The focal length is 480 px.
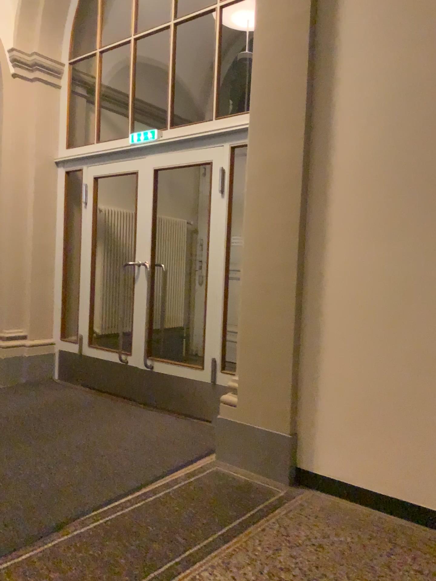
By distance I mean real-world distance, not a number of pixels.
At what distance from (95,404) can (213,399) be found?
106cm

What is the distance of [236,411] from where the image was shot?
300cm

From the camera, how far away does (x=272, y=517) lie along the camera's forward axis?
2.38m

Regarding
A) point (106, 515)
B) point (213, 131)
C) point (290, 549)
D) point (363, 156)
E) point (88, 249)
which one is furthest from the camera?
point (88, 249)

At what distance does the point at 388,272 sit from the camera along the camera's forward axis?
8.22 ft

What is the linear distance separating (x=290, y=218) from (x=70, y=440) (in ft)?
6.77

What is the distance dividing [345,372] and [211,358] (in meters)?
1.47

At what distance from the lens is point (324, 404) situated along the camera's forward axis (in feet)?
8.93

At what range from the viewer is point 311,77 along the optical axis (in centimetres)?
275

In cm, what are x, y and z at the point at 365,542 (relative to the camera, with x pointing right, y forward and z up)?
(68, 220, -118)

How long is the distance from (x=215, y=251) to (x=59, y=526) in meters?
2.19

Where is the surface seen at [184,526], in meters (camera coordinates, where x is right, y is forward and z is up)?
(-0.16, 2.27, -1.14)

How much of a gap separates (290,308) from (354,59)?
141 centimetres

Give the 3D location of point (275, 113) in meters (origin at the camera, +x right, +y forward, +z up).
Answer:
(0.34, 2.82, 1.00)

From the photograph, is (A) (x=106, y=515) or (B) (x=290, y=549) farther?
(A) (x=106, y=515)

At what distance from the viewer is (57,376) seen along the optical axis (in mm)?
4812

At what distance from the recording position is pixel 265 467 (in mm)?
2859

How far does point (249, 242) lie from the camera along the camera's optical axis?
2.93m

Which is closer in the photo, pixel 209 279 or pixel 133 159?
pixel 209 279

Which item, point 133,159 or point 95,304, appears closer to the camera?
point 133,159

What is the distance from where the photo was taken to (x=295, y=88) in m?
2.74

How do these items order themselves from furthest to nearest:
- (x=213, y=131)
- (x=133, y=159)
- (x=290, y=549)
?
(x=133, y=159) → (x=213, y=131) → (x=290, y=549)

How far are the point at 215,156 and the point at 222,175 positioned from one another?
164 mm
